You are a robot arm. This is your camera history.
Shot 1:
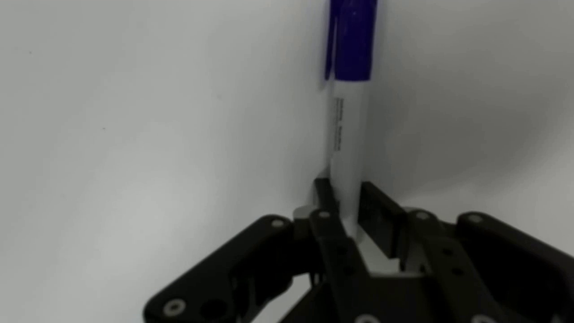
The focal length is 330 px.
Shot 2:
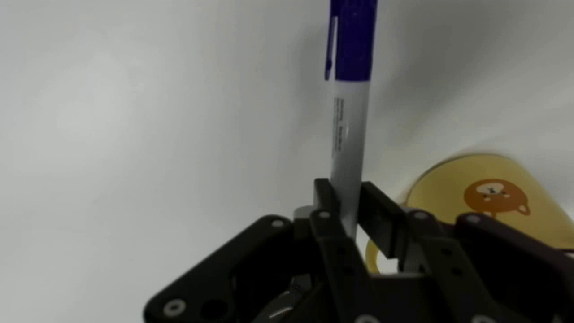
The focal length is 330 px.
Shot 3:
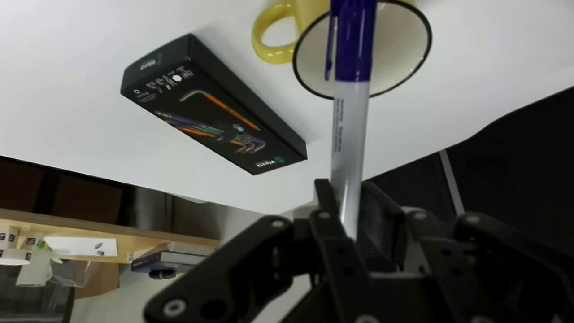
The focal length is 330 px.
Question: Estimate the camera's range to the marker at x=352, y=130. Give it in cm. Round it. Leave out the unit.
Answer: 15

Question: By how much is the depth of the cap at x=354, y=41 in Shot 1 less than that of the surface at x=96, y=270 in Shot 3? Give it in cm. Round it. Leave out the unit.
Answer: 172

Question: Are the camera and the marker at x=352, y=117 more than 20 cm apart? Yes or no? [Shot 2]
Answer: no

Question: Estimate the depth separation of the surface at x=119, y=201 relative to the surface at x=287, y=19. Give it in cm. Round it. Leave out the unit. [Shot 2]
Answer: 9

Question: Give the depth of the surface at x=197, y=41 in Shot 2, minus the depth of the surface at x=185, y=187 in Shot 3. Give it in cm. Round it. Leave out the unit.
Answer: -45

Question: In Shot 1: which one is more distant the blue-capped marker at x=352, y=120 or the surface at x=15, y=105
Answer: surface at x=15, y=105

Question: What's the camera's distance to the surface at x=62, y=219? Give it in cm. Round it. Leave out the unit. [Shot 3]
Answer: 99

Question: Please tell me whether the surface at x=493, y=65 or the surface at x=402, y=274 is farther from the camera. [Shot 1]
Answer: surface at x=493, y=65

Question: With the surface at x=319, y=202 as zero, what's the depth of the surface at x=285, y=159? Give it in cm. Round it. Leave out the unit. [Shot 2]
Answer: 9

